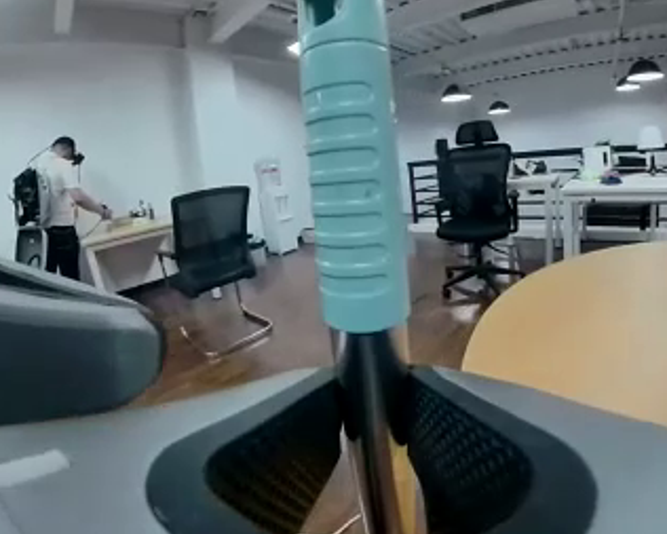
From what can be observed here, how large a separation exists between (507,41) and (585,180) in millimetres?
3413

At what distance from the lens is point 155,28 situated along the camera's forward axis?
102.93 inches

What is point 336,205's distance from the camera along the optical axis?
7.3 centimetres

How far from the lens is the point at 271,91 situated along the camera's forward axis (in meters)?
3.718

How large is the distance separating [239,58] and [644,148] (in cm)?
422.1

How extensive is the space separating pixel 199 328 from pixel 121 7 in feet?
10.403

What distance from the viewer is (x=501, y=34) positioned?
344.4 cm

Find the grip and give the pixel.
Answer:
(347, 144)

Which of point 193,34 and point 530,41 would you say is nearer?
point 193,34

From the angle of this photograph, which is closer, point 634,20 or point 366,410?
point 366,410

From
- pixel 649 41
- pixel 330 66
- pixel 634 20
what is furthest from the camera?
pixel 649 41

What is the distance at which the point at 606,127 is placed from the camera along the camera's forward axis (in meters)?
3.469

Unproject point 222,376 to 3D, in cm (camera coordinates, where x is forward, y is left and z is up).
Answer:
(170.0, 59.9, -59.5)

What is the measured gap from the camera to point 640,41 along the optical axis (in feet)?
8.934

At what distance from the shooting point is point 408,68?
464.4 cm

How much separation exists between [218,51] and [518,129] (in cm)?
458.2

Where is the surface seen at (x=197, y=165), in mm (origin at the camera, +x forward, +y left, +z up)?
(3258, 1499, 1053)

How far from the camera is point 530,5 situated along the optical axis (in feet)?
7.326
